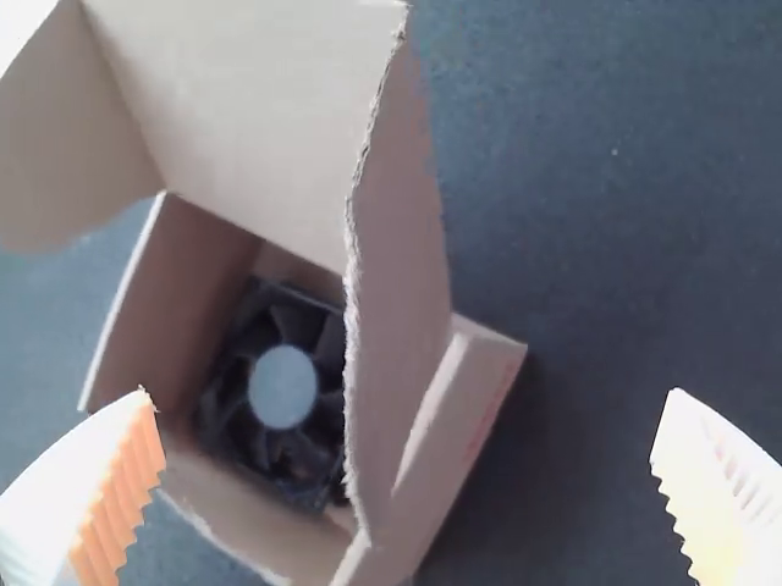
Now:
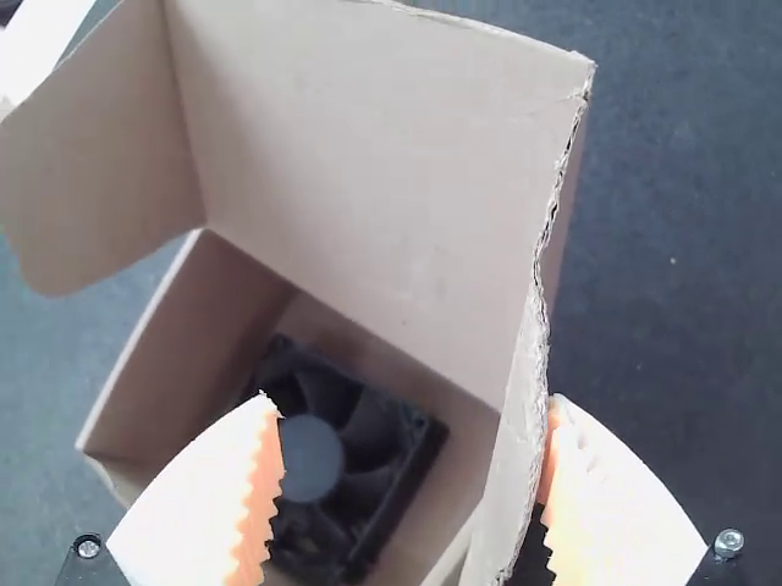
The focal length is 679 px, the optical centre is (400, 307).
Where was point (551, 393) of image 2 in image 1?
[505, 299]
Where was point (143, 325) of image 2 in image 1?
[125, 286]
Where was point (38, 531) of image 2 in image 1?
hidden
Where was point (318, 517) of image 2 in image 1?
[302, 440]
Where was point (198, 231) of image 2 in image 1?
[162, 195]
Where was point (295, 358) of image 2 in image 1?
[267, 294]
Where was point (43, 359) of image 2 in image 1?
[54, 333]
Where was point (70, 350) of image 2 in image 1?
[76, 320]
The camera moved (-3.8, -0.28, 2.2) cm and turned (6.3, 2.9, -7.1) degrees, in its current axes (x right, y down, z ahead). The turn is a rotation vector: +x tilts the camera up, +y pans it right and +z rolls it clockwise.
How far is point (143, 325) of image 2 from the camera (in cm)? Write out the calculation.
In image 1: (125, 286)
Lens distortion: too large to triangulate
Estimated depth ~ 28.3 cm
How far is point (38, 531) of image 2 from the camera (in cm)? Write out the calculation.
In image 1: hidden, so can't triangulate
Estimated depth ~ 36.7 cm
